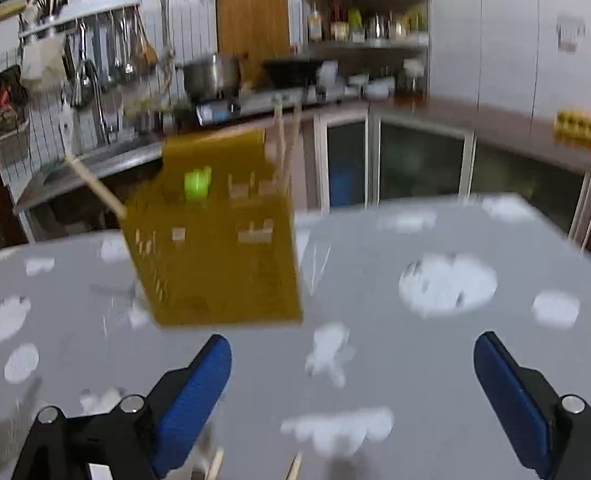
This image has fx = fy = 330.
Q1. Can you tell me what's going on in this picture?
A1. A robot gripper's two fingers reach over a table with a patterned grey covering and an upright container on it, with a kitchen counter, pots and hanging utensils behind.

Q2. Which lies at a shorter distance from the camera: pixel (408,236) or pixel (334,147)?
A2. Pixel (408,236)

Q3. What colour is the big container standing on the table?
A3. Mustard yellow-brown

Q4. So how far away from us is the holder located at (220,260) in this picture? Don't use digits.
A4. Eleven inches

